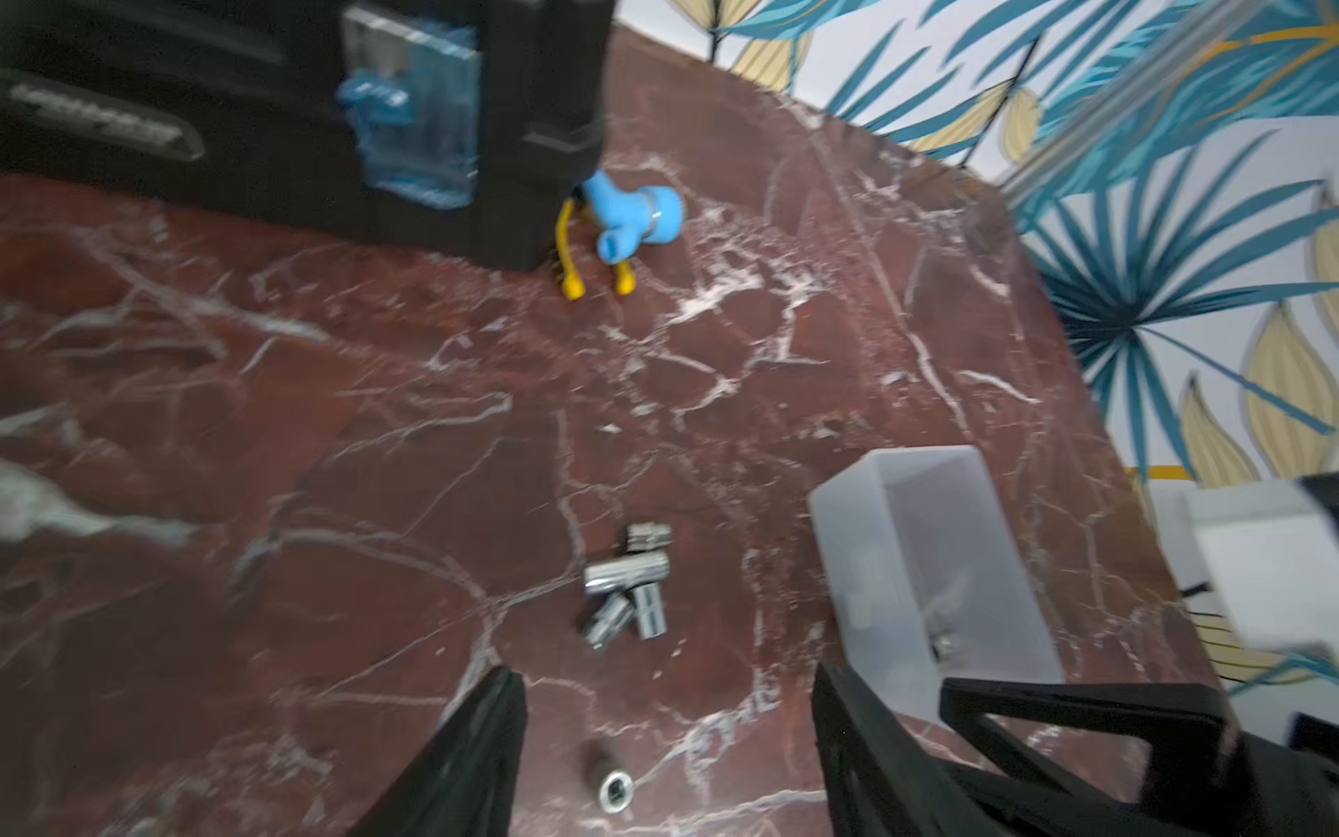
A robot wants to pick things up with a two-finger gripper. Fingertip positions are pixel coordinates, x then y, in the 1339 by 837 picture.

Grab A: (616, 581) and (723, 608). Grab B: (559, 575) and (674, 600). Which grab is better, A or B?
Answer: B

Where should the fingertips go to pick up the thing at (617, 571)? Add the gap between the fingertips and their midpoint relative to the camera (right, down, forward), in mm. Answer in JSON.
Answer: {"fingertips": [[563, 594], [674, 582]], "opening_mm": 66, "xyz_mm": [-25, 90, 265]}

